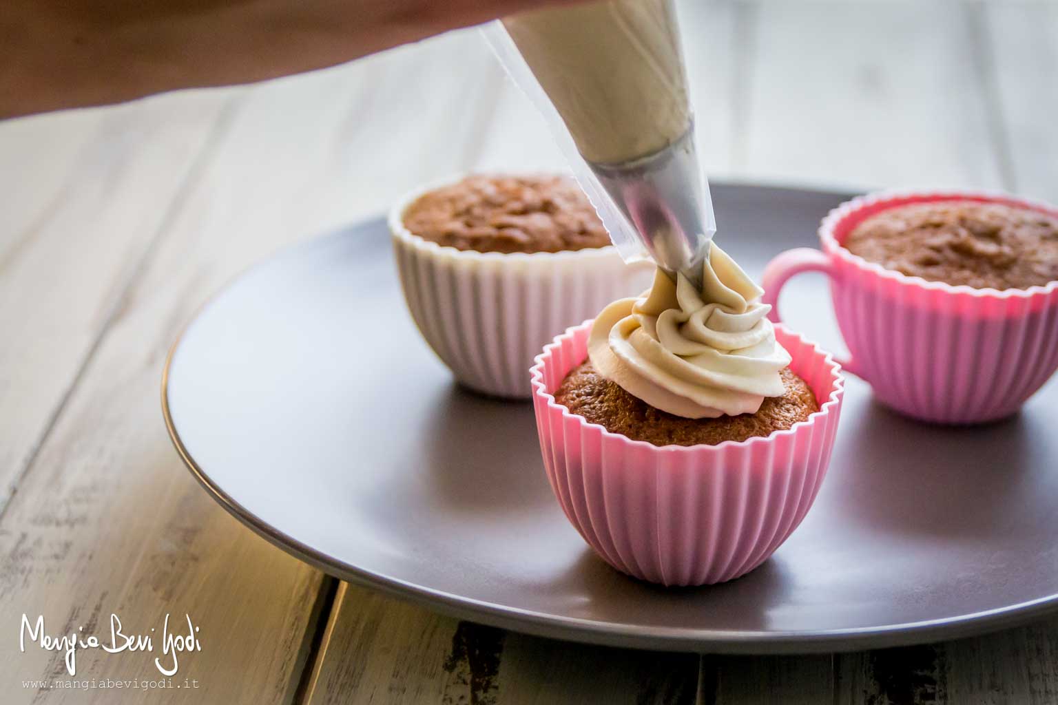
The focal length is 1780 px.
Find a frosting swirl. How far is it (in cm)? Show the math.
Pixel: (692, 343)
Opposite edges: (588, 341), (787, 352)
Span in the image = sqrt((787 - 588)^2 + (352 - 341)^2) = 199 px
Physical span: about 4.9 cm
Depth = focal length * physical span / span in the image = 1780 * 4.9 / 199 = 43.8 cm
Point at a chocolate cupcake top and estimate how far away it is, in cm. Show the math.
Pixel: (673, 426)
Opposite edges: (554, 398), (815, 411)
Span in the image = sqrt((815 - 554)^2 + (411 - 398)^2) = 261 px
Physical span: about 6.4 cm
Depth = focal length * physical span / span in the image = 1780 * 6.4 / 261 = 43.6 cm
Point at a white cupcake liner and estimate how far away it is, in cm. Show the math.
Pixel: (501, 300)
Opposite edges: (404, 296), (641, 292)
Span in the image = sqrt((641 - 404)^2 + (296 - 292)^2) = 237 px
Physical span: about 7.1 cm
Depth = focal length * physical span / span in the image = 1780 * 7.1 / 237 = 53.3 cm
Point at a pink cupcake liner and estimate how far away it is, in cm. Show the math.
Pixel: (684, 482)
Opposite edges: (546, 469), (819, 484)
Span in the image = sqrt((819 - 546)^2 + (484 - 469)^2) = 273 px
Physical span: about 6.6 cm
Depth = focal length * physical span / span in the image = 1780 * 6.6 / 273 = 43.0 cm
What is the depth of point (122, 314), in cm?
62.8
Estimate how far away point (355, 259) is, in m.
0.629
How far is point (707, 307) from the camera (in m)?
0.438
